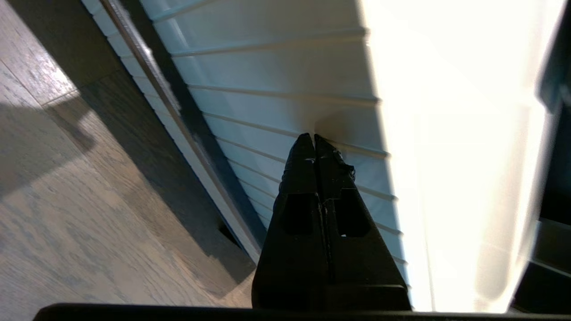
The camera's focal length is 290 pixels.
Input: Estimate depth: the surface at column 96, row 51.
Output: 0.396 metres.
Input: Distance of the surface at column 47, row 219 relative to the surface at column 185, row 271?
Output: 0.243 metres.
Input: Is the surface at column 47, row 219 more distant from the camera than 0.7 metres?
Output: No.
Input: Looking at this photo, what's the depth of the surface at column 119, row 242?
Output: 0.458 metres.
